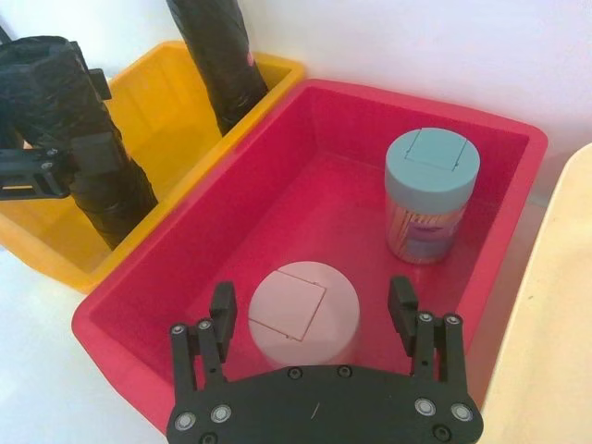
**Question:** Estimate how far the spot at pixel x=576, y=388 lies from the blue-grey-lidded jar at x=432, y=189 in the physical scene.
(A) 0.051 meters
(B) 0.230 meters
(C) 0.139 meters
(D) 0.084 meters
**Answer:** (C) 0.139 meters

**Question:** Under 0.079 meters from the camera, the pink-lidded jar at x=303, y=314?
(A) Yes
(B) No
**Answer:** (B) No

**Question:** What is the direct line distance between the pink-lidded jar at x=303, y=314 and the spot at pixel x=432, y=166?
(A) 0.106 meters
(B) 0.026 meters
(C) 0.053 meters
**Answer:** (A) 0.106 meters

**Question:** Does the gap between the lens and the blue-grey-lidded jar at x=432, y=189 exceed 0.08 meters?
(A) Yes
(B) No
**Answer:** (A) Yes

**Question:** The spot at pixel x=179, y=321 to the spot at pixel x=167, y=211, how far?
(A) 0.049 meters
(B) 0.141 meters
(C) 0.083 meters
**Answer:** (C) 0.083 meters

